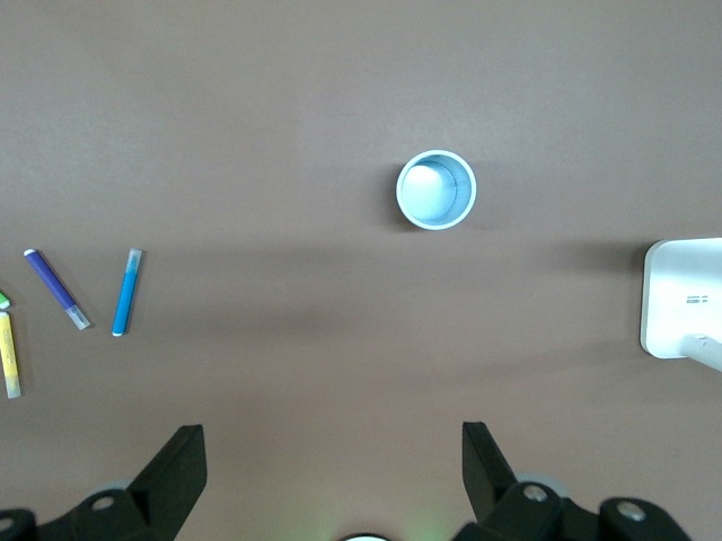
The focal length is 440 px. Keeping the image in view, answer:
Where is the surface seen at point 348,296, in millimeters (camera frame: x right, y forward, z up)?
(-22, 620, -35)

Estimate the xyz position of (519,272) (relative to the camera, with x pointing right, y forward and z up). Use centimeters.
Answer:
(21.8, 60.9, 0.0)

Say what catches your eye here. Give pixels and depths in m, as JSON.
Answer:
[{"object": "pale blue cup", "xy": [436, 189], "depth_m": 0.579}, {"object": "blue marker", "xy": [126, 293], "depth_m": 0.615}]

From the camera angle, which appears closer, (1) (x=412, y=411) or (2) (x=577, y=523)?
(2) (x=577, y=523)

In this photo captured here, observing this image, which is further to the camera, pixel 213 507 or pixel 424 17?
pixel 213 507

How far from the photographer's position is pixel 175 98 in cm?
57.1

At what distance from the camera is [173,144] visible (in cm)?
58.3

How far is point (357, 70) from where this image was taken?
0.562m

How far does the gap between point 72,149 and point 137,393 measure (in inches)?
14.22

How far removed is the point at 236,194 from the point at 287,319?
188 millimetres

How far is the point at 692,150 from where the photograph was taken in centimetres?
57.3

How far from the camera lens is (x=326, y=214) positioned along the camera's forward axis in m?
0.598

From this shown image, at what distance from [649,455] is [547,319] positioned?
0.277m

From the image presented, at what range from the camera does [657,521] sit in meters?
0.092

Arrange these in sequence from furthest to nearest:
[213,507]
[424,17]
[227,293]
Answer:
1. [213,507]
2. [227,293]
3. [424,17]

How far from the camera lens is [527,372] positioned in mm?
637

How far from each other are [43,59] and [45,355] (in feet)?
1.359

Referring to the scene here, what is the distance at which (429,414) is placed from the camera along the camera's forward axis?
653mm
